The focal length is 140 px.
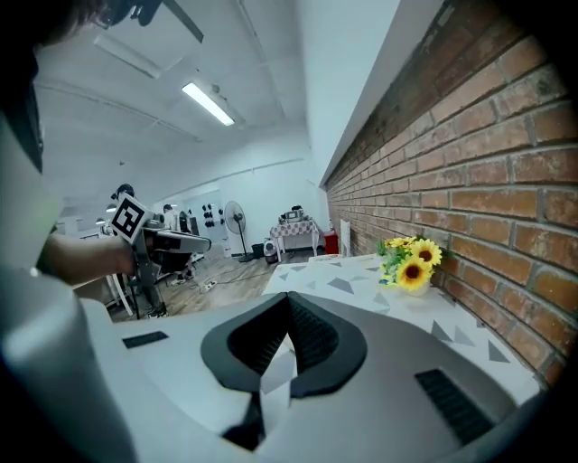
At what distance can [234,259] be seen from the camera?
10.837 ft

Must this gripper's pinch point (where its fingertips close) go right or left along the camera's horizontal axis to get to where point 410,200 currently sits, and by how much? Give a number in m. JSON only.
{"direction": "right", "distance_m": 0.467}

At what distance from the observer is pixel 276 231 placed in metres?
2.70

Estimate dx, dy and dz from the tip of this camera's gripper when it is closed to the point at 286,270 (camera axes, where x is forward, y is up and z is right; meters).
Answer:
(0.563, -0.160, -0.010)

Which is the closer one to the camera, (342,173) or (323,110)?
(323,110)

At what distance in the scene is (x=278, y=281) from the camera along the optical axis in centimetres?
57.2

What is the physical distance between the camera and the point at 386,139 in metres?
0.47

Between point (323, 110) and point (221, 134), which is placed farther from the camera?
point (221, 134)

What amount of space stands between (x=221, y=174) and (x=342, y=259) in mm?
3641

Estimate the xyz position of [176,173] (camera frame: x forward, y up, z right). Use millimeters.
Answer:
(3359, 1727, -3539)

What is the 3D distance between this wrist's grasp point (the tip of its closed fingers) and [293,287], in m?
0.45

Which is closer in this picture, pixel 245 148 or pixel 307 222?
pixel 307 222

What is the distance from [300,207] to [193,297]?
8.440 feet

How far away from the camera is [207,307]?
1.48 meters

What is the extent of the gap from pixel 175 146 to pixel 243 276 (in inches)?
166.80

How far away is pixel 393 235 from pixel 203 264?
3869 mm

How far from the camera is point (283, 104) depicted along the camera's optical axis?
2.19m

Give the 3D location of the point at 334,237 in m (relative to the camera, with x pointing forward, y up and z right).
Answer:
(2.288, -0.152, 0.769)

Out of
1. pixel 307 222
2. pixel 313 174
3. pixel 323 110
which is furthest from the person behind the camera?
pixel 313 174

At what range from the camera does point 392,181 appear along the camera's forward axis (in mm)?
520

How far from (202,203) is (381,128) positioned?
4.23 metres

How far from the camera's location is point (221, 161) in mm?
3161

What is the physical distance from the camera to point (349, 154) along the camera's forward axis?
1.00m

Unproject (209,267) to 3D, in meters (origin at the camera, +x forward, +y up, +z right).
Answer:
(2.916, -0.923, -1.933)

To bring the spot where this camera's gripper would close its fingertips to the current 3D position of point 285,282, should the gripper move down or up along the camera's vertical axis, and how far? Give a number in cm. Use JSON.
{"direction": "down", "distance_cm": 17.8}

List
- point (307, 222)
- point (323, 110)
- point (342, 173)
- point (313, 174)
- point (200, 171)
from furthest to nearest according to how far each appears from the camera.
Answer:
point (200, 171) > point (313, 174) > point (307, 222) > point (342, 173) > point (323, 110)

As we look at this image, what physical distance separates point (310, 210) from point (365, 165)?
2304 millimetres
